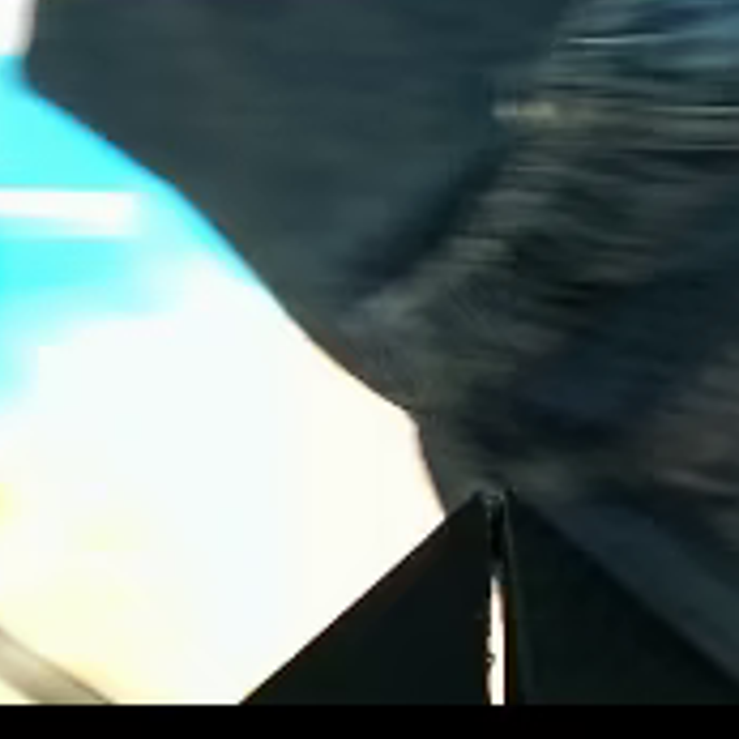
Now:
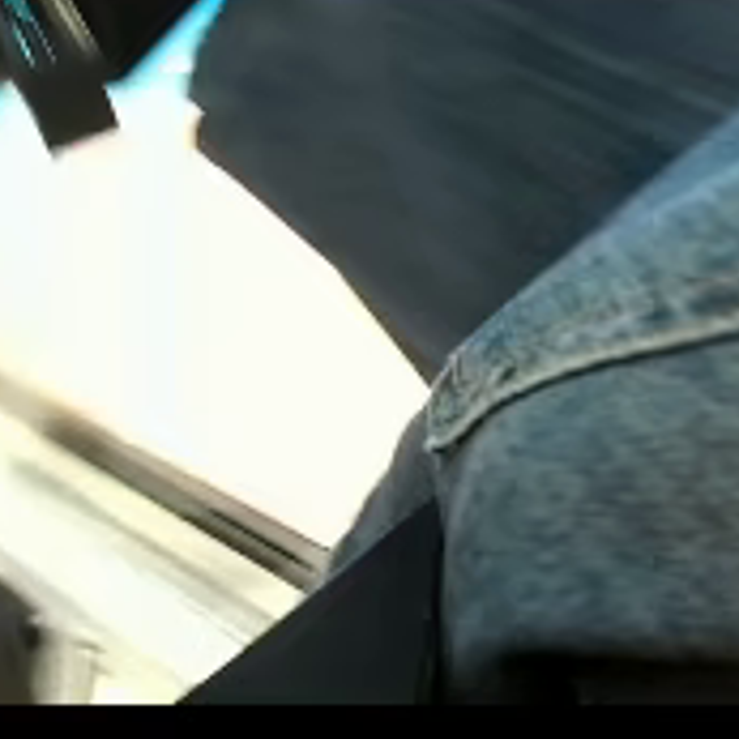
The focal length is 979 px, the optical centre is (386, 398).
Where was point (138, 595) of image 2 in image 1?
out of view
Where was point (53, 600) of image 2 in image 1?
out of view
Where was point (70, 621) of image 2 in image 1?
out of view
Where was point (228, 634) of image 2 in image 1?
out of view
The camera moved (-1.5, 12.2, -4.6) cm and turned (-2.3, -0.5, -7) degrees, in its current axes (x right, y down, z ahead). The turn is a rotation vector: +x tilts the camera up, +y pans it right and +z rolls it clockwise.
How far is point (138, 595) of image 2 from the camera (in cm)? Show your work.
Match in image 1: out of view, so can't triangulate
Estimated depth: about 75.5 cm
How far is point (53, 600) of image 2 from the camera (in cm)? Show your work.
Match in image 1: out of view, so can't triangulate
Estimated depth: about 81.1 cm
